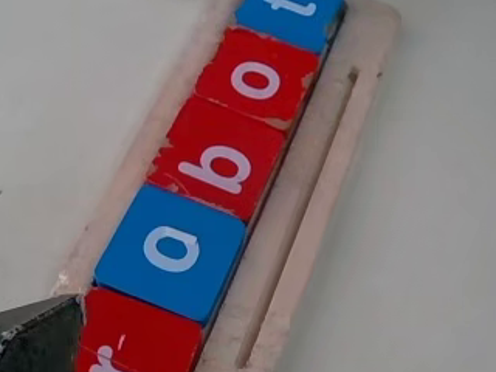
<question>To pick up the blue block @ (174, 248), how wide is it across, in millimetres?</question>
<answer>Close to 32 millimetres.</answer>
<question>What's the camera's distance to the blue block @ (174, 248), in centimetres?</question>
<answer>Roughly 15.9 centimetres from the viewpoint.</answer>
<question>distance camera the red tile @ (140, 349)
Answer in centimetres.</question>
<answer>It's about 14.8 centimetres away.</answer>
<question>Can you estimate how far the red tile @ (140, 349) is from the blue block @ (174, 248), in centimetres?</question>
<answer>They're about 2.8 centimetres apart.</answer>
